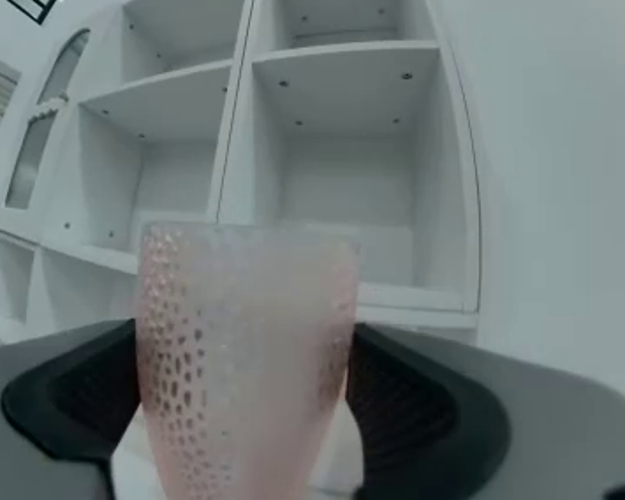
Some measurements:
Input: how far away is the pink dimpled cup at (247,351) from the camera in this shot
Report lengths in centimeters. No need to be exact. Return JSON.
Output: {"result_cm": 6}
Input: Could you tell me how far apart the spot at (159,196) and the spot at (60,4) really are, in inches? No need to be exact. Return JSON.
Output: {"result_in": 95}
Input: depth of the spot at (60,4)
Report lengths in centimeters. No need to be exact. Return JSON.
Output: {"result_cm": 93}
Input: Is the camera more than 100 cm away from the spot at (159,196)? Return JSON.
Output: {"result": false}
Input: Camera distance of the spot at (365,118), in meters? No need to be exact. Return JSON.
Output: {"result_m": 0.46}
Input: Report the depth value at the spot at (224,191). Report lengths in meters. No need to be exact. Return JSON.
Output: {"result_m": 0.30}
